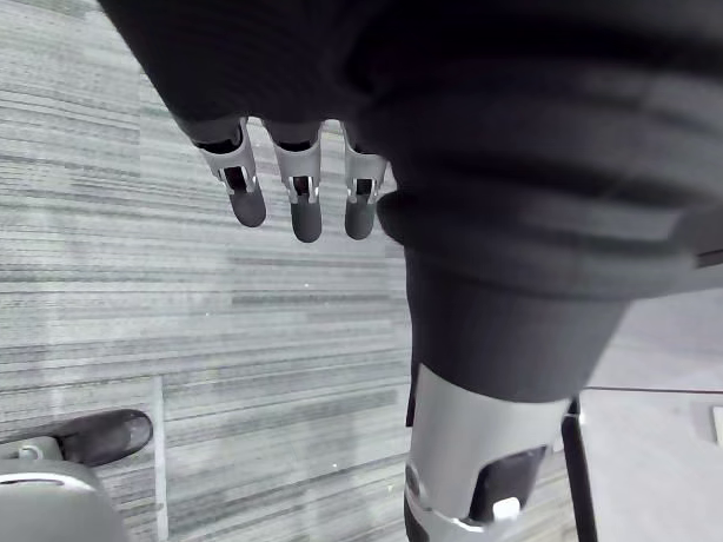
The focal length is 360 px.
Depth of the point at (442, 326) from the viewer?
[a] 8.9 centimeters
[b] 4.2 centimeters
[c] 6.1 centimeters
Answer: c
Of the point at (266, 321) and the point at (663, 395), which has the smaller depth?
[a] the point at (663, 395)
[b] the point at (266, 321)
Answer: b
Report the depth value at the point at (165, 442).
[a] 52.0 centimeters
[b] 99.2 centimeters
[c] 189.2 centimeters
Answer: a
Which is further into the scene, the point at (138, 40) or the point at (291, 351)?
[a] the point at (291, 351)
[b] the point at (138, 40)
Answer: a
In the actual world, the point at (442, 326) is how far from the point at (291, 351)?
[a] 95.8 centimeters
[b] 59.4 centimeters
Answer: b
